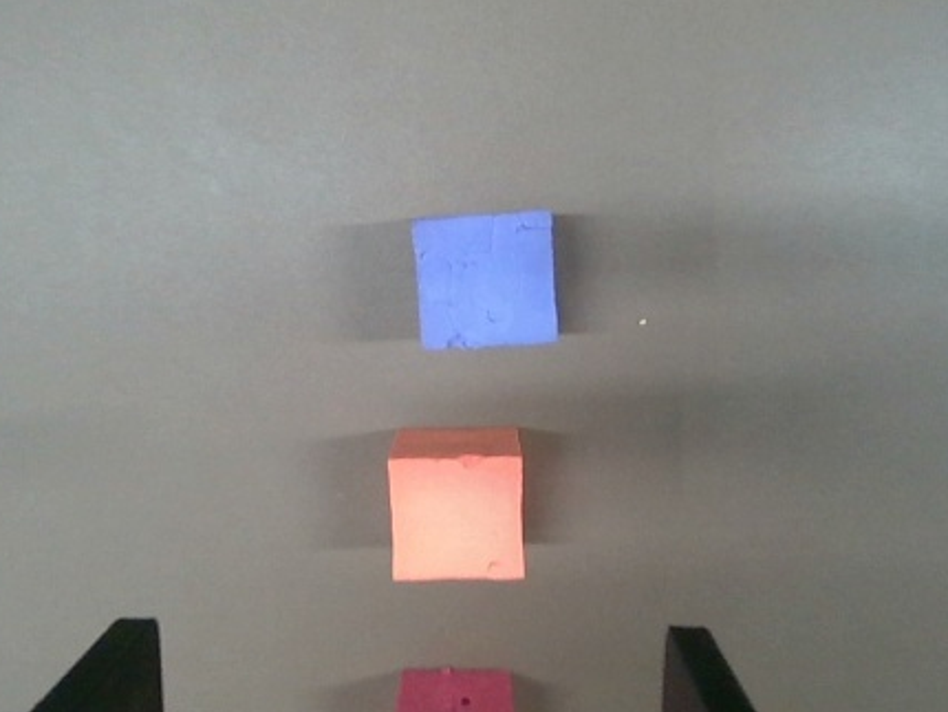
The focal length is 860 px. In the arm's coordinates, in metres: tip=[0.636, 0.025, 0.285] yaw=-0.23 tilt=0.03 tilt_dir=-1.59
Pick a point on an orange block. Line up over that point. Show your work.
Orange block: pixel (457, 479)
Where the gripper would land: (445, 403)
Offset right in the picture: about 0.007 m
Offset up in the picture: about -0.024 m
Picture right, in the arm's axes = (cos(yaw), sin(yaw)) = (cos(-0.23), sin(-0.23)) = (0.974, -0.228)
Picture up, in the arm's axes = (-sin(yaw), cos(yaw)) = (0.228, 0.974)
Move = offset right * picture right + offset up * picture up = 0.007 * (0.974, -0.228) + (-0.024) * (0.228, 0.974) = (0.001, -0.025) m
Target = tip + move = (0.636, 0.025) + (0.001, -0.025) = (0.637, 0.000) m
Distance to move = sqrt(0.001^2 + (-0.025)^2) = 0.025 m
Already lined up (within 0.02 m)? 0.025 >= 0.02, so no
